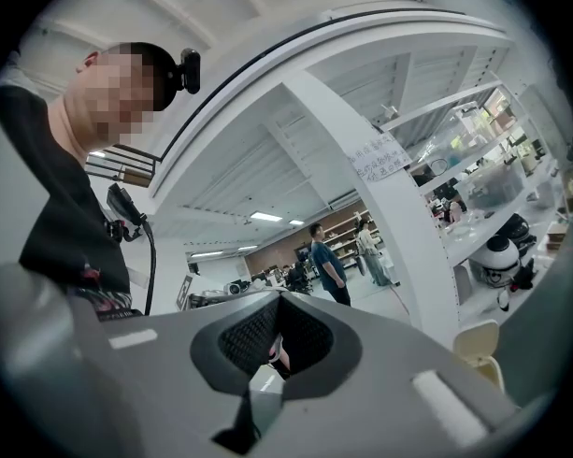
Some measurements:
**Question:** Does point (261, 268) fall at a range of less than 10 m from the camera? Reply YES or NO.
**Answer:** YES.

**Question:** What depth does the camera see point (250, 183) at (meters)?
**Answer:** Estimated at 2.37 m.

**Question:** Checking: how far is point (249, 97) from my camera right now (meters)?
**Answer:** About 0.97 m.

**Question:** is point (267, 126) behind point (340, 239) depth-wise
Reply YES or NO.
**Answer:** NO.

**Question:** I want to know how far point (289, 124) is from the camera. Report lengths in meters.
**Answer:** The depth is 1.61 m.

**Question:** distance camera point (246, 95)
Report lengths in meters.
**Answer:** Estimated at 0.98 m.

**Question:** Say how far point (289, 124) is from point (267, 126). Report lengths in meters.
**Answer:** I'd say 0.37 m.

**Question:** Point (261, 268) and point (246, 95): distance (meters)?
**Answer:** approx 4.18 m

